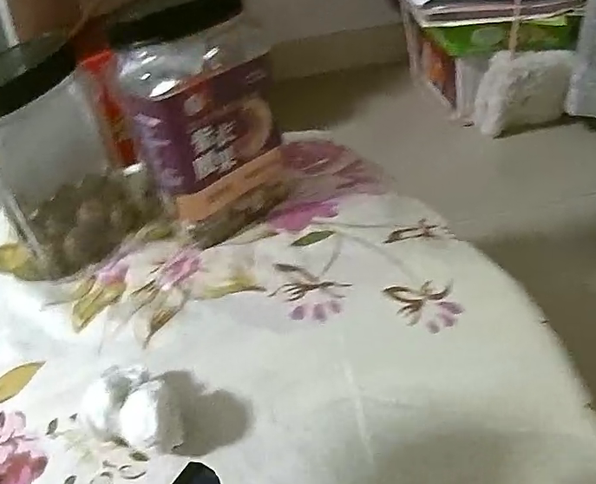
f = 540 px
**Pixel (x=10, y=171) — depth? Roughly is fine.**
approximately 0.32 m

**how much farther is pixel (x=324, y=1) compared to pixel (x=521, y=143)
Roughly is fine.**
approximately 0.27 m

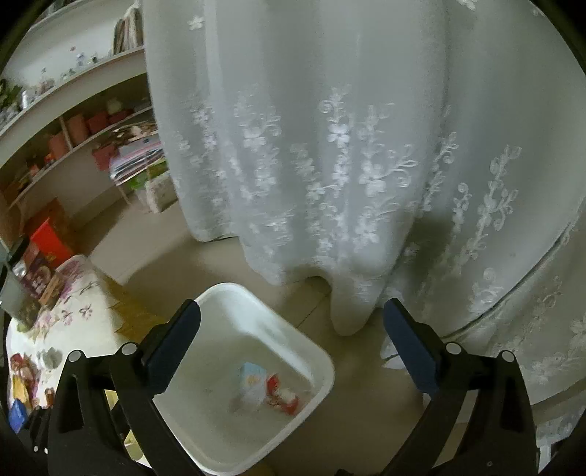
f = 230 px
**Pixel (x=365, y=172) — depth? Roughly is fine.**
approximately 0.22 m

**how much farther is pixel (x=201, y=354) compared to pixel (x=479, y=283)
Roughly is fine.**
approximately 0.18 m

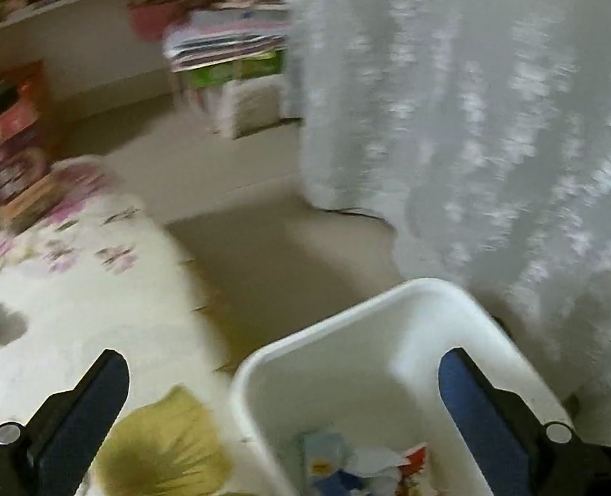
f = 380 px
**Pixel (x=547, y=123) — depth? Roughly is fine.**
approximately 0.33 m

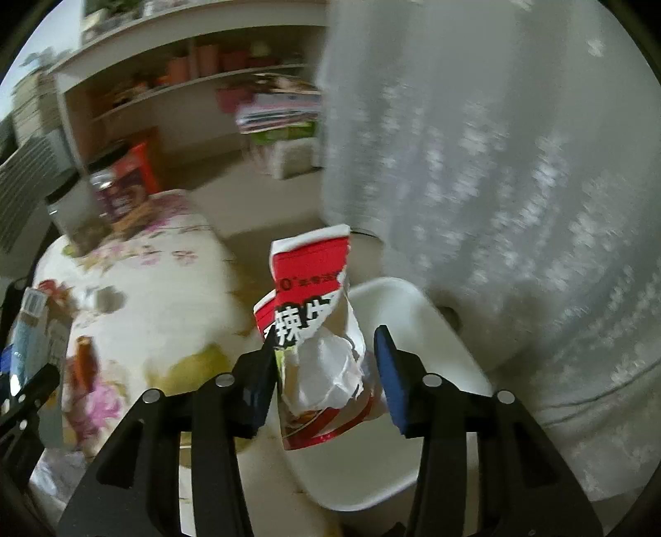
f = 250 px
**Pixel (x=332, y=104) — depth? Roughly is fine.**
approximately 0.50 m

